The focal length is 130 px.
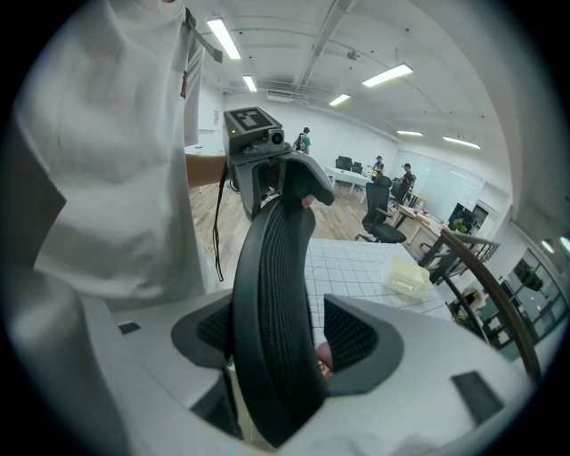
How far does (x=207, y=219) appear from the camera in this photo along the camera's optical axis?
2.129m

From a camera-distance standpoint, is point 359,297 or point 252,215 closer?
point 252,215

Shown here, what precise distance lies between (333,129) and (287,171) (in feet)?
21.268

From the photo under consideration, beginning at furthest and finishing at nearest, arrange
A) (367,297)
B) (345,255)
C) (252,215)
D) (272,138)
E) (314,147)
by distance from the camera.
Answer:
(314,147)
(345,255)
(367,297)
(272,138)
(252,215)

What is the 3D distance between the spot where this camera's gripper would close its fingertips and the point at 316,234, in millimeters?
2204

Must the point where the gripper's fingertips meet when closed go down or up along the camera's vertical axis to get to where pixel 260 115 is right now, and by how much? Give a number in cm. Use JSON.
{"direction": "up", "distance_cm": 20.4}

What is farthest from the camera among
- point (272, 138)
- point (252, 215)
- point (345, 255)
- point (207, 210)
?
point (207, 210)

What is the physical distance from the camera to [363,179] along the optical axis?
3.611 metres

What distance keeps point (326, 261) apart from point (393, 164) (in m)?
7.641

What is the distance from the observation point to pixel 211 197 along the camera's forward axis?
9.299 feet

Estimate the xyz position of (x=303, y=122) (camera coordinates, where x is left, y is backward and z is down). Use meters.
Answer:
(-0.735, -4.782, -4.260)

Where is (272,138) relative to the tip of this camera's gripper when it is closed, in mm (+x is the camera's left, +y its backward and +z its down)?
(11, -50, -165)

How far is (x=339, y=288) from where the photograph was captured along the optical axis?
1.746ft

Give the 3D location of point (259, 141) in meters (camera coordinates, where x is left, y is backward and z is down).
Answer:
(0.034, -0.159, -0.110)

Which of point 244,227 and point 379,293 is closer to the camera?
point 379,293

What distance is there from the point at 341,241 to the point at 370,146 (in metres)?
6.695

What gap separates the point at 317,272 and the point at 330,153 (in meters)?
6.166

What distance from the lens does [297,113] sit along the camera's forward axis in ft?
15.067

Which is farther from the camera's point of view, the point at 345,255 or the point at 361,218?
the point at 361,218

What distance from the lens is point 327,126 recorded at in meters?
4.802

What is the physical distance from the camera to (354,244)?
801 millimetres

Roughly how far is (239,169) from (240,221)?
2219 mm

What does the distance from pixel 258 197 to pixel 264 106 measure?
257.82 inches

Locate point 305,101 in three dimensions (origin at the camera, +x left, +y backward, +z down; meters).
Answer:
(-0.802, -4.158, -4.882)

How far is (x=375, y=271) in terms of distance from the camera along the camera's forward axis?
0.636 metres

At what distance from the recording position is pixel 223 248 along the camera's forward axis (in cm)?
168.5

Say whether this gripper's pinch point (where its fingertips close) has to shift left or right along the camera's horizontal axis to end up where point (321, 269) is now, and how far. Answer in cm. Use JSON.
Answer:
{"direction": "right", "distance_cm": 17.6}
